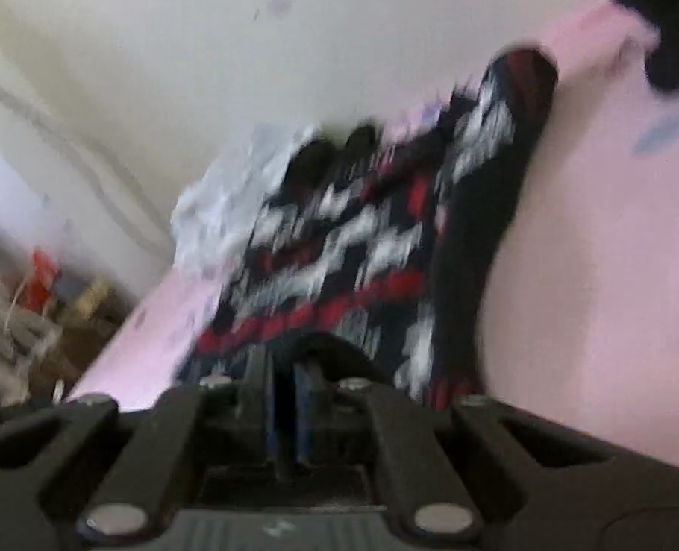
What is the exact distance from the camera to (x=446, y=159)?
431 mm

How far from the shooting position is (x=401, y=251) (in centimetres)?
38.9

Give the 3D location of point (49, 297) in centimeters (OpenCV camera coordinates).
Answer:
(-57.4, 5.3, 100.0)

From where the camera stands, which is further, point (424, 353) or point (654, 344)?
point (424, 353)

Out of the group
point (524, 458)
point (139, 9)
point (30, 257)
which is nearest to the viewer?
point (524, 458)

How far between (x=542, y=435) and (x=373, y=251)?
0.344 metres

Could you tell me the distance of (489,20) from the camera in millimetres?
530

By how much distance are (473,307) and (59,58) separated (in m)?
0.863

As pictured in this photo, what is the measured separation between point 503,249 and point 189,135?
640mm

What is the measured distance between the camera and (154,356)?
64.8 centimetres

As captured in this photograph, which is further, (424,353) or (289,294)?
(289,294)

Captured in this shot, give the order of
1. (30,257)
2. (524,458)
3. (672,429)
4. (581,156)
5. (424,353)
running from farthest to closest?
(30,257) > (581,156) > (424,353) > (672,429) > (524,458)

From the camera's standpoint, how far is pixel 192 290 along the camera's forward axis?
2.427ft

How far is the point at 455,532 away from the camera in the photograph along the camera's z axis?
56 millimetres

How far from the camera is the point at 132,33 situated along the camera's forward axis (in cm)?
72.7

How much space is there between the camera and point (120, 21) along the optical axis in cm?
71.8

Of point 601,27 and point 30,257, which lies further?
point 30,257

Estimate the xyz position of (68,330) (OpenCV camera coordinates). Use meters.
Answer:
(-0.504, 0.111, 0.950)

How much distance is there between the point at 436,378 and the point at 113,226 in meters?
0.888

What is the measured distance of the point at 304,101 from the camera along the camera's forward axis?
2.323ft

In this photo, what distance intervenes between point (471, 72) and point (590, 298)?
0.403m

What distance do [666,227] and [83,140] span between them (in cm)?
99.3

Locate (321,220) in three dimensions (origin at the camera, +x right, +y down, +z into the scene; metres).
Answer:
(-0.016, -0.052, 0.522)
